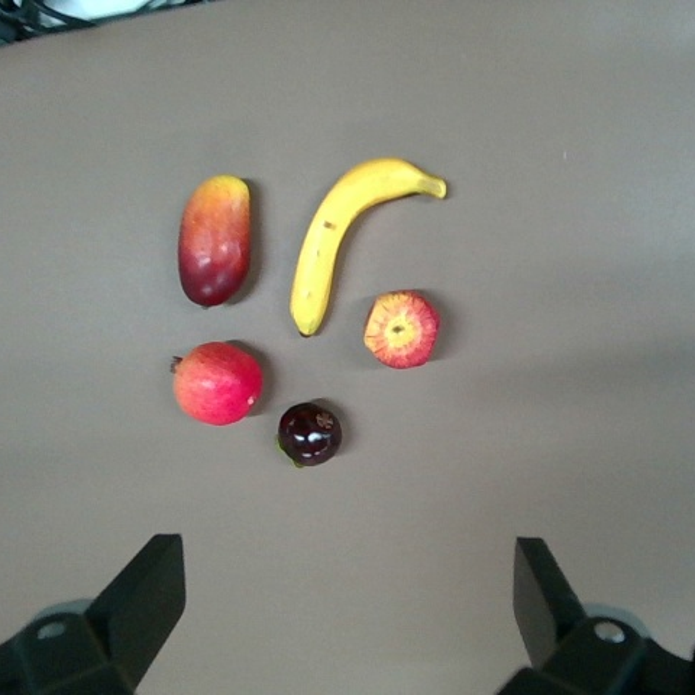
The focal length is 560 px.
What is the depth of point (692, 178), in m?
0.502
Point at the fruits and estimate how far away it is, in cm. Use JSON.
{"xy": [310, 433], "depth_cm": 52.0}
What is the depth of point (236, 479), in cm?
58.6
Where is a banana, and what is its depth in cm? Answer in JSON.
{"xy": [338, 232], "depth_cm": 50.6}
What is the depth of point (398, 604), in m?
0.587
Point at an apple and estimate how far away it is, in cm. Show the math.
Pixel: (400, 329)
Opposite edges: (389, 366), (414, 292)
Size in the image = sqrt((414 - 389)**2 + (366 - 292)**2) = 78 px
Physical size ~ 6.8 cm
Depth = focal length * physical size / size in the image = 560 * 6.8 / 78 = 48.8 cm
